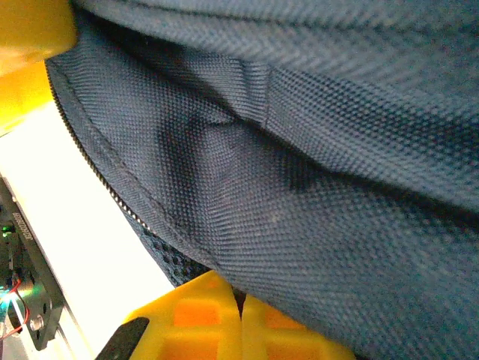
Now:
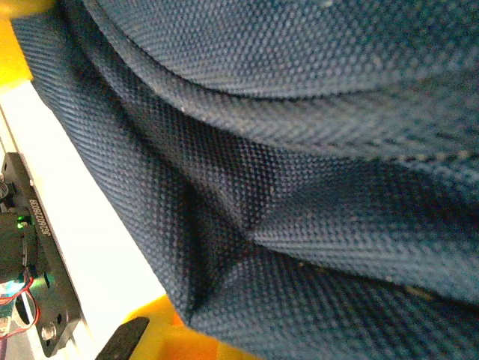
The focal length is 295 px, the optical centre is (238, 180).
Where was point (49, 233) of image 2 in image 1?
[31, 238]
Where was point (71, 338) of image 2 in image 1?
[58, 328]
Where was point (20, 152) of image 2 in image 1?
[3, 176]
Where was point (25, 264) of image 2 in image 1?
[11, 268]
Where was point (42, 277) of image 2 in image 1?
[30, 278]
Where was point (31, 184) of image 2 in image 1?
[13, 200]
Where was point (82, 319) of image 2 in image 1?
[65, 305]
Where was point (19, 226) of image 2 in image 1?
[4, 235]
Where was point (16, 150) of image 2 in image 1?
[1, 176]
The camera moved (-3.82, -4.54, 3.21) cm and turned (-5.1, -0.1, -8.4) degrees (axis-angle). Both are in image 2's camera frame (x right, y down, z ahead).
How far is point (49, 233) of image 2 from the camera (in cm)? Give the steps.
Same point in image 1: (31, 238)
Lens distortion: small
Without the rotation = (31, 238) rotated by (5.1, 0.1, 8.4) degrees = (29, 181)
Parallax in y = 181 − 233 = -52 px
Pixels from centre = 181 − 180 = 1 px
Depth = (focal length × move down − pixels from centre × move ahead) / parallax = (295 × (-4.54) − 1 × 3.21) / (-52) = (-1339.3 − 3.21) / (-52) = -1342.51 / (-52) = 25.8 cm
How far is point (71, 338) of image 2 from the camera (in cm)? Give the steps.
Same point in image 1: (58, 328)
Lens distortion: small
Without the rotation = (58, 328) rotated by (5.1, 0.1, 8.4) degrees = (48, 270)
Parallax in y = 270 − 338 = -68 px
Pixels from centre = 270 − 180 = 90 px
Depth = (focal length × move down − pixels from centre × move ahead) / parallax = (295 × (-4.54) − 90 × 3.21) / (-68) = (-1339.3 − 288.9) / (-68) = -1628.2 / (-68) = 23.9 cm
